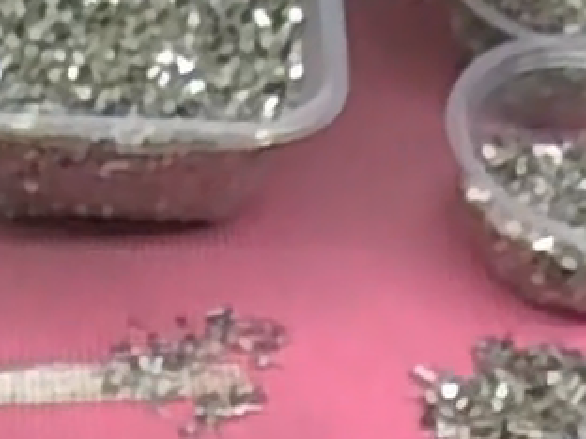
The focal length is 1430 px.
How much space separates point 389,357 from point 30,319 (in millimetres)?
134

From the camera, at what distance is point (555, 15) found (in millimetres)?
589

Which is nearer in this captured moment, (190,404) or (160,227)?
(190,404)

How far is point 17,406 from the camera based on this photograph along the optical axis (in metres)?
0.503

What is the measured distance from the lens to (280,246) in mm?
564

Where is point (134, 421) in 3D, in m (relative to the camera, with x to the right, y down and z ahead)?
(-0.056, 0.071, 0.502)

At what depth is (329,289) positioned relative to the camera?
1.807 ft

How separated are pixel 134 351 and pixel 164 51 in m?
0.121

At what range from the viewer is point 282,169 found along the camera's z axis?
58.8cm

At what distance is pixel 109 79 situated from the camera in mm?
525

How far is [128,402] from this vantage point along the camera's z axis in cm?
50.8

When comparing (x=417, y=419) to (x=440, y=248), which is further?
(x=440, y=248)

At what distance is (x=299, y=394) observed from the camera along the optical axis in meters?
0.518

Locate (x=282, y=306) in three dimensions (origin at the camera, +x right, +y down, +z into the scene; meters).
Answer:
(-0.004, 0.033, 0.544)

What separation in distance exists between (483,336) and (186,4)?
18.6 cm

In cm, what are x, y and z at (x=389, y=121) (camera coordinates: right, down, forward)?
(4.1, -4.2, 61.2)

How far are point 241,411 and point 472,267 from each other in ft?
0.377

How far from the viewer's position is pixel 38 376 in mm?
511

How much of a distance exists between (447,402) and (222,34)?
179mm

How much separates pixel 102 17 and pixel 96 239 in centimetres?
9.7

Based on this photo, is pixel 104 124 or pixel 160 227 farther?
pixel 160 227
